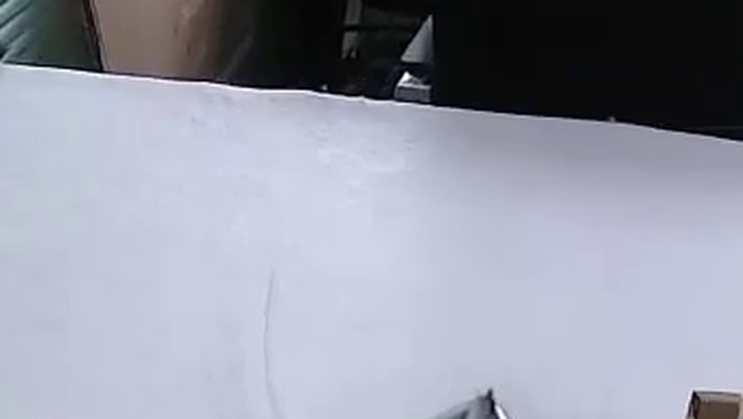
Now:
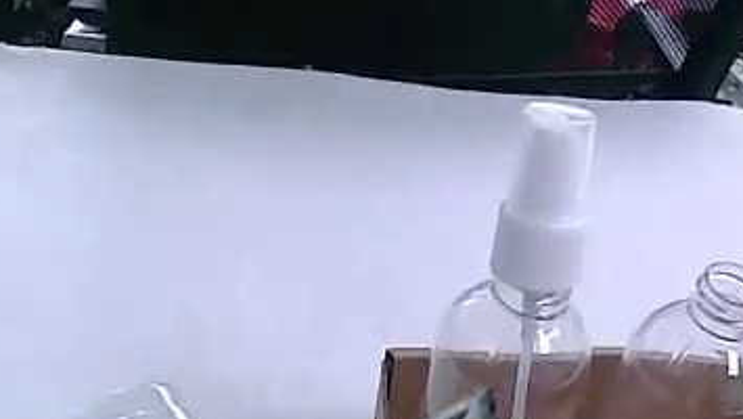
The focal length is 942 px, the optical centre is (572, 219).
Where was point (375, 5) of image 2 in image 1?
[666, 58]
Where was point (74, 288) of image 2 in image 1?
[417, 312]
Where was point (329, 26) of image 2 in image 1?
[623, 78]
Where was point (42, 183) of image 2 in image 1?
[391, 220]
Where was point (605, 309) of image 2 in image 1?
out of view
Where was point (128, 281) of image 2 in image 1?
[460, 310]
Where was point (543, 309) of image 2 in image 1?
out of view
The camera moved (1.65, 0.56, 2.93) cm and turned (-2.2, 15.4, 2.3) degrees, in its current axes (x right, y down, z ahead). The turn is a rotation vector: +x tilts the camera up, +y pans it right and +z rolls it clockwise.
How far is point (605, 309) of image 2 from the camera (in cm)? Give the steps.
Same point in image 1: out of view, so can't triangulate
Depth ~ 48.3 cm
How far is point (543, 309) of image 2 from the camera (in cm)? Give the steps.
Same point in image 1: out of view, so can't triangulate
Depth ~ 26.7 cm
